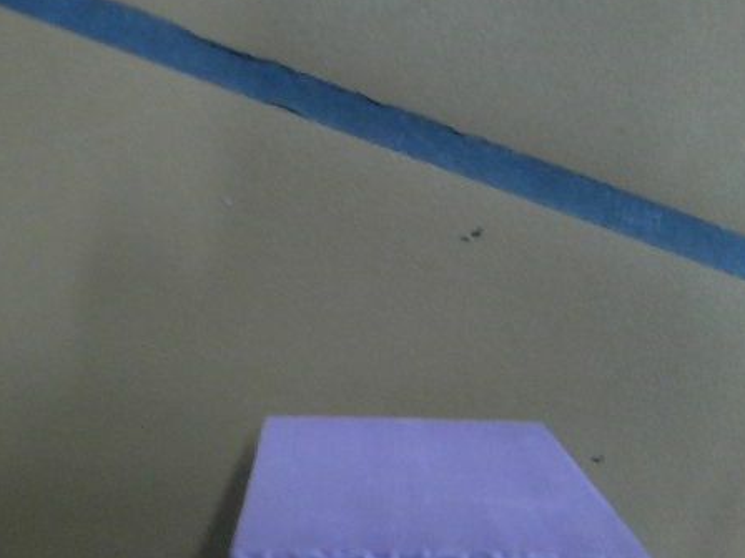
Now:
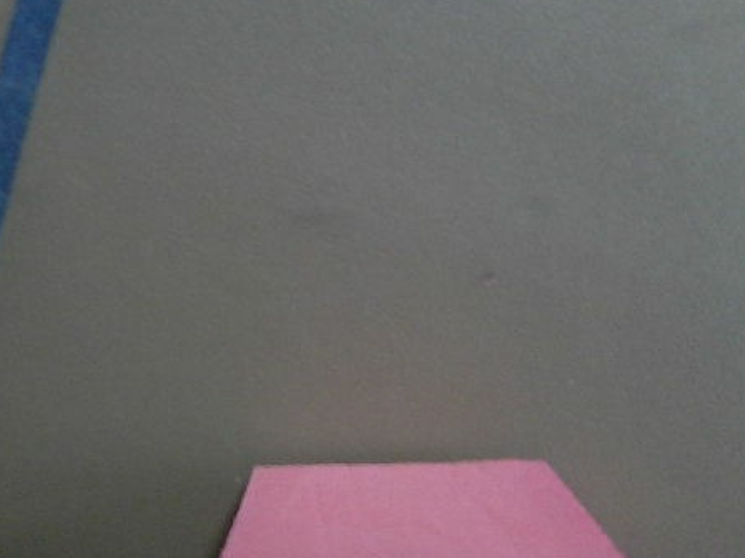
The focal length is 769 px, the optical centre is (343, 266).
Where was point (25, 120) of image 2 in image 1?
out of view
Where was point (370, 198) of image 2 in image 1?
out of view
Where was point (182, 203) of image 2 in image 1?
out of view
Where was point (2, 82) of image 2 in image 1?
out of view
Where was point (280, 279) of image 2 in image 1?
out of view
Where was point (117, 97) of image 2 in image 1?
out of view
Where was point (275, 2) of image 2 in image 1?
out of view
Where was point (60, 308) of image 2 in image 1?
out of view
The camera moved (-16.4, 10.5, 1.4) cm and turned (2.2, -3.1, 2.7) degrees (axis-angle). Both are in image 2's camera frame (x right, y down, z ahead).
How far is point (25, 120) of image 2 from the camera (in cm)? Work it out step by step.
In image 1: out of view, so can't triangulate
Depth by eye ≈ 16.7 cm
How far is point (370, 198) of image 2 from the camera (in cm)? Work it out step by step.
In image 1: out of view, so can't triangulate
Depth by eye ≈ 16.9 cm
